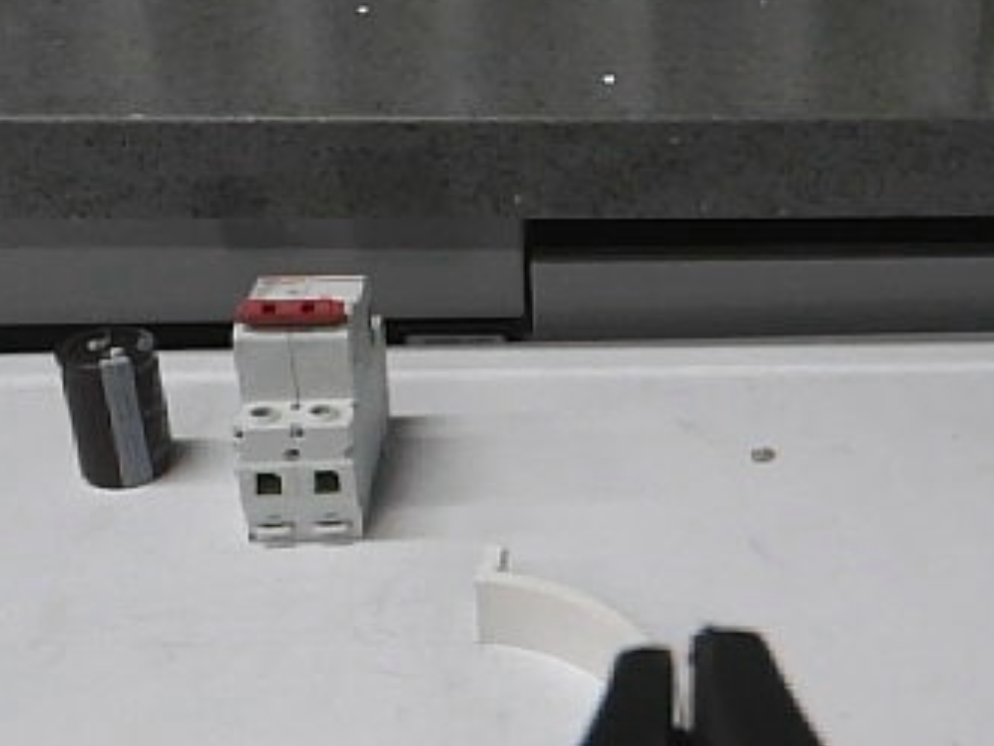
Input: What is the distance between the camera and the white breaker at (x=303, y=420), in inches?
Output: 17
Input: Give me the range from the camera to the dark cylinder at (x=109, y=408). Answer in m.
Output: 0.47
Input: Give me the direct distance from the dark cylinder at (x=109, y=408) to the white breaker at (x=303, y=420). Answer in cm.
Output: 8
